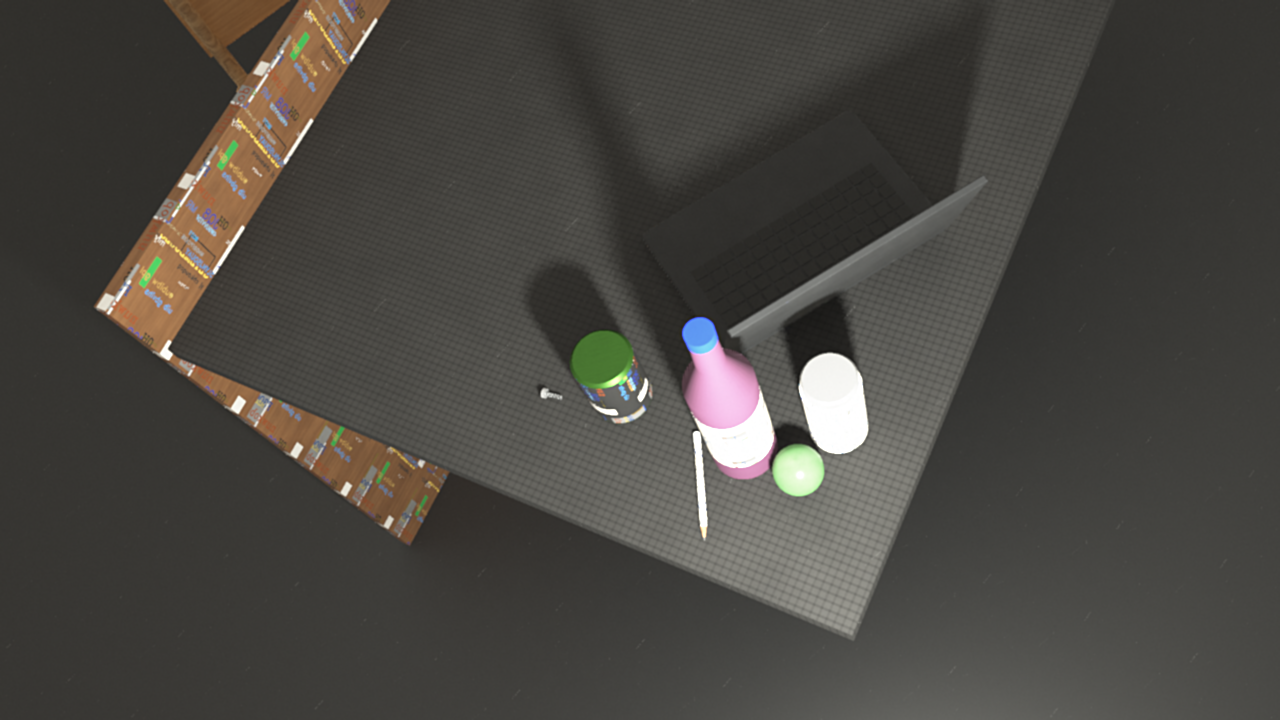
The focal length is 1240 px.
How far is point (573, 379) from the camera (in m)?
1.517
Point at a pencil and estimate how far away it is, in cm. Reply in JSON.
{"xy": [700, 483], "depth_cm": 141.5}
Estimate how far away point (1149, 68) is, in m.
2.531
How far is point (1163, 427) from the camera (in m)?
2.214
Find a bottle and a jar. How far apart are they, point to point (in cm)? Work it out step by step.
Bottle: pixel (727, 404), depth: about 124.0 cm
Jar: pixel (834, 402), depth: about 128.1 cm
Offset in the image plane: about 11.3 cm
Depth offset = 128.1 - 124.0 = 4.1 cm
Total distance = sqrt(offset in the image plane^2 + depth offset^2) = sqrt(11.3^2 + 4.1^2) = 12.0 cm
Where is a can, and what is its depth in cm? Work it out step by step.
Position in the image: (611, 375)
Edge pixels: (583, 390), (639, 361)
Apparent span = sqrt((639 - 583)^2 + (390 - 361)^2) = 63 px
Real span: about 7.0 cm
Depth = focal length * real span / apparent span = 1240 * 7.0 / 63 = 137.8 cm
